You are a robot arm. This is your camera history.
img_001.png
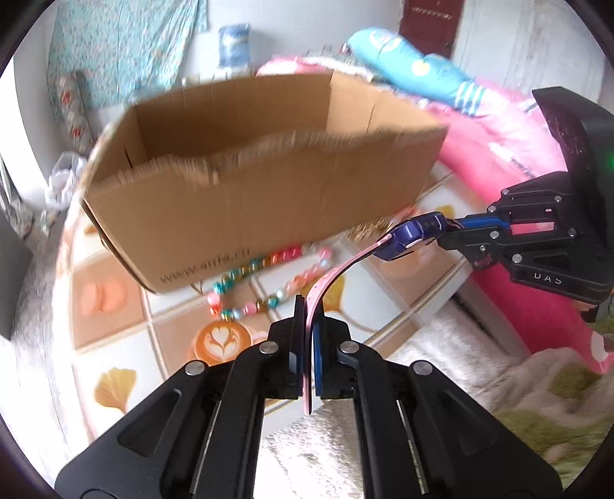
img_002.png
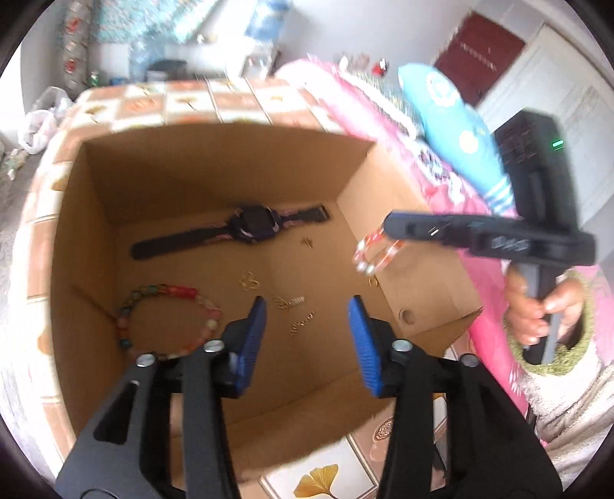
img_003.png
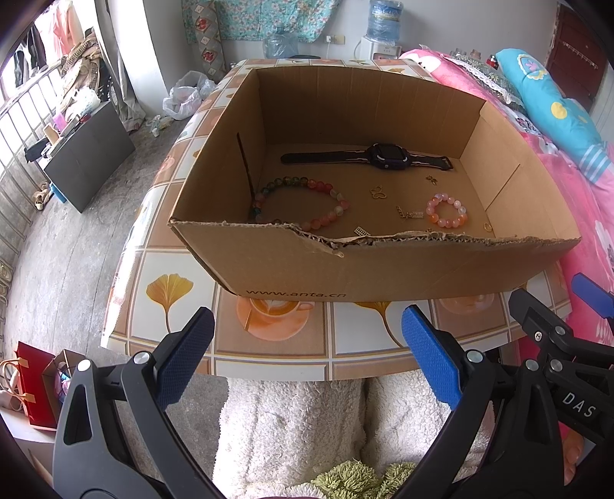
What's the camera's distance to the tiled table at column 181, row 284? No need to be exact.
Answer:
20 cm.
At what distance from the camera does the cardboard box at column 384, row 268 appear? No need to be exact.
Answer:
13 cm.
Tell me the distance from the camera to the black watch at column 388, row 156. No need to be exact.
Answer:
27 cm.
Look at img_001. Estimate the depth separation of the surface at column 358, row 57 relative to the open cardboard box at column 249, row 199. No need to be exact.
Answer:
52 cm.
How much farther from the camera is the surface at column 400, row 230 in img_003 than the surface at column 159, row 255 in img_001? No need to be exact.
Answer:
9 cm.
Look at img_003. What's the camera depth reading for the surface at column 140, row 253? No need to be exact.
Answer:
22 cm.
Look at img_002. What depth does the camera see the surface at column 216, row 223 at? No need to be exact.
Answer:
24 cm.
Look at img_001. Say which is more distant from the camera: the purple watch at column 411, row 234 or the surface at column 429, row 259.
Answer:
The surface at column 429, row 259.
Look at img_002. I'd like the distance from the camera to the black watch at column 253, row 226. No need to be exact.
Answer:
24 cm.
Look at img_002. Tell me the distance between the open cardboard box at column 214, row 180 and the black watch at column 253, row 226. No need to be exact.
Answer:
6 cm.
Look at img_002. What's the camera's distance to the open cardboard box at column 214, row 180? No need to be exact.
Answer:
21 cm.
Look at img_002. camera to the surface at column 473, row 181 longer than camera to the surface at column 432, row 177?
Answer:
Yep.
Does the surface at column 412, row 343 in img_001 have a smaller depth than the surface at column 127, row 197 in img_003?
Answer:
Yep.
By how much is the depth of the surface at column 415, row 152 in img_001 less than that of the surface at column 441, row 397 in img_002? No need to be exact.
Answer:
4 cm.
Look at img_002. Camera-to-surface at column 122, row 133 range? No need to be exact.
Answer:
12 cm.
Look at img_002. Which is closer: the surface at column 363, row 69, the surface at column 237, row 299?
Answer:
The surface at column 237, row 299.
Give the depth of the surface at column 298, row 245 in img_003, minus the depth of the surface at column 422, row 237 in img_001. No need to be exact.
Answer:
-2 cm.
